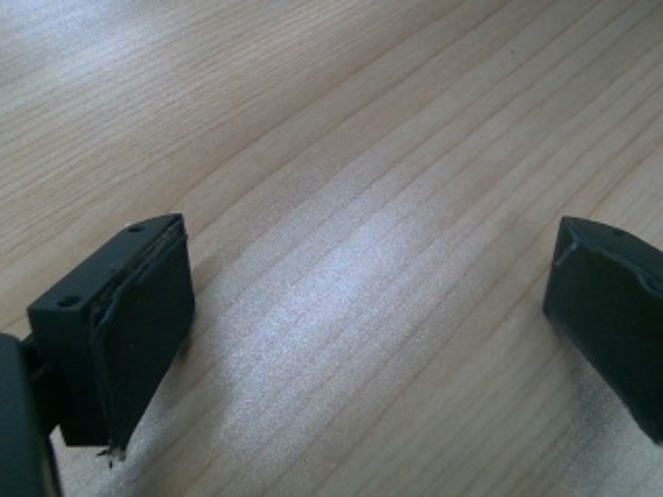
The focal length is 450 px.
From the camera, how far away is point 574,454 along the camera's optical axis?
92 millimetres

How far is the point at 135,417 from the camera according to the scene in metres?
0.076

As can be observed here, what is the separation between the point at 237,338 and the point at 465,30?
117mm

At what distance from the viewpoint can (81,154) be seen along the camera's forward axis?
12.2 centimetres

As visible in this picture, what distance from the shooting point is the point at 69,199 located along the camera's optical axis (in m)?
0.116

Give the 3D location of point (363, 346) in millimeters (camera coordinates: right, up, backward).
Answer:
(7, -22, -101)

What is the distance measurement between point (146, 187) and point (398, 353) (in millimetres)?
76

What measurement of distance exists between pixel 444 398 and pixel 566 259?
39 mm

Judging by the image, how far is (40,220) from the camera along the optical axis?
113 mm

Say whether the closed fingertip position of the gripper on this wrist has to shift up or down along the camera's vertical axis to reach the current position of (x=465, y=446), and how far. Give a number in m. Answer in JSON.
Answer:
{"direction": "down", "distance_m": 0.039}

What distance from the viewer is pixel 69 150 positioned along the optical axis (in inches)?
4.81

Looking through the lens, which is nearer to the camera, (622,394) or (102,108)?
(622,394)

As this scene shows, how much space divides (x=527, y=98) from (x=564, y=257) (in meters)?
0.070

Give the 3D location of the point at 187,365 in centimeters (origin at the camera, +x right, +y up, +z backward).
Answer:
(-3.2, -2.6, -9.9)

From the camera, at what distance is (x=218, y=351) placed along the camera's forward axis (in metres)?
0.101

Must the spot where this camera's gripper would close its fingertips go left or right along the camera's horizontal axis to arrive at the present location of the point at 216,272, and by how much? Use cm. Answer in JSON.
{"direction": "left", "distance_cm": 4.0}

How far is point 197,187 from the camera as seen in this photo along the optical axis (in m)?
0.118

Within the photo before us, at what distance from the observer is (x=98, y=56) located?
0.446 feet

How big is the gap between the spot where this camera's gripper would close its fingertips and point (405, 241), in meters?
0.007

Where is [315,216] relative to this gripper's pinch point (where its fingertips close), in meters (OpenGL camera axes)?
(-0.016, 0.010, -0.003)

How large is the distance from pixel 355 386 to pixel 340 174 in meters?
0.054

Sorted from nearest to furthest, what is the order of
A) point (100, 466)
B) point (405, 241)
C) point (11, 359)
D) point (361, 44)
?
point (11, 359)
point (100, 466)
point (405, 241)
point (361, 44)

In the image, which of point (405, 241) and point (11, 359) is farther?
point (405, 241)

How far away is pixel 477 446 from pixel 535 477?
13 mm

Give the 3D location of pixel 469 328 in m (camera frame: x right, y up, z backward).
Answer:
(0.032, -0.018, -0.103)

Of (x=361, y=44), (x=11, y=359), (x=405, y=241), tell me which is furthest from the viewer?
(x=361, y=44)
